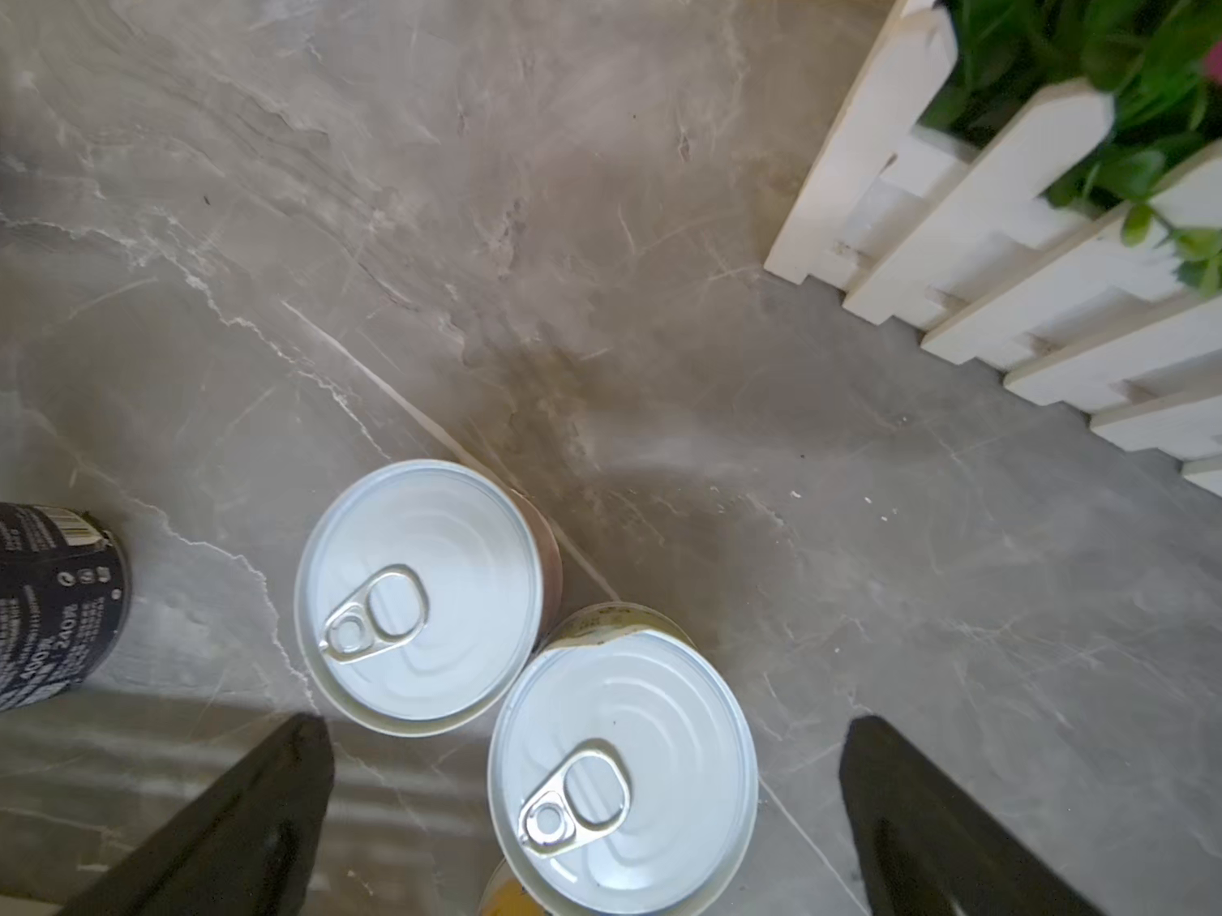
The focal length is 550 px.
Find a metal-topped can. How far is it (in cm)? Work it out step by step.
Pixel: (623, 748)
Edges: (488, 759), (755, 759)
Apparent size = 755 - 488 = 267 px
Actual size ≈ 7.6 cm
Depth = focal length · actual size / apparent size = 550 · 7.6 / 267 = 15.7 cm
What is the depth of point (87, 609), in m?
0.212
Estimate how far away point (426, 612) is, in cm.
16.7
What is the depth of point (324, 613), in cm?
16.9
